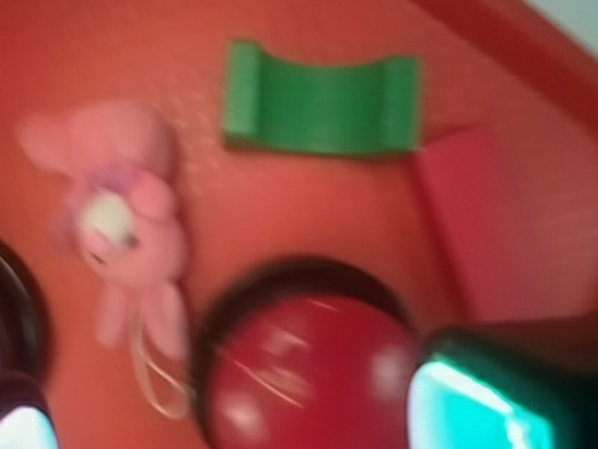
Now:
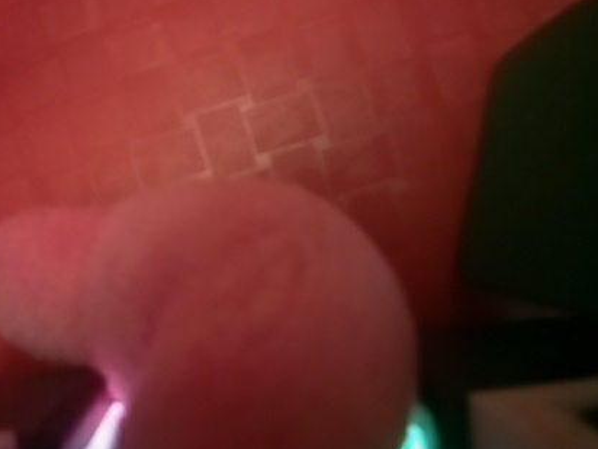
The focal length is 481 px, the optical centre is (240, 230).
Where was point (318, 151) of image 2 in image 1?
[173, 82]
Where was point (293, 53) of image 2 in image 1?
[166, 43]
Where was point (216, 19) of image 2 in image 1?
[138, 27]
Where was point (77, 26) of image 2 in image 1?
[82, 24]
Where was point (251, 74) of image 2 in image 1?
[150, 50]
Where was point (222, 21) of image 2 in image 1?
[140, 28]
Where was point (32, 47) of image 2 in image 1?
[63, 30]
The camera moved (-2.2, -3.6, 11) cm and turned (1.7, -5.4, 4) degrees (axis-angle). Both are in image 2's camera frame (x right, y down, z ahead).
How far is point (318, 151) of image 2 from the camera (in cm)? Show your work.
Same point in image 1: (173, 82)
Lens distortion: small
Corrected for the turn = (173, 82) rotated by (-1.7, 5.4, -4) degrees = (210, 102)
Disparity in x = 210 − 318 = -108 px
Pixels from centre = 210 − 240 = -30 px
Depth = (focal length × move right − pixels from centre × move ahead) ÷ disparity = (481 × (-2.2) − (-30) × 11) ÷ (-108) = (-1058.2 − (-330)) ÷ (-108) = -728.2 ÷ (-108) = 6.7 cm
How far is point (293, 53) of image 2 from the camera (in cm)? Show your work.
Same point in image 1: (166, 43)
Lens distortion: small
Corrected for the turn = (166, 43) rotated by (-1.7, 5.4, -4) degrees = (200, 65)
Disparity in x = 200 − 293 = -93 px
Pixels from centre = 200 − 240 = -40 px
Depth = (focal length × move right − pixels from centre × move ahead) ÷ disparity = (481 × (-2.2) − (-40) × 11) ÷ (-93) = (-1058.2 − (-440)) ÷ (-93) = -618.2 ÷ (-93) = 6.6 cm
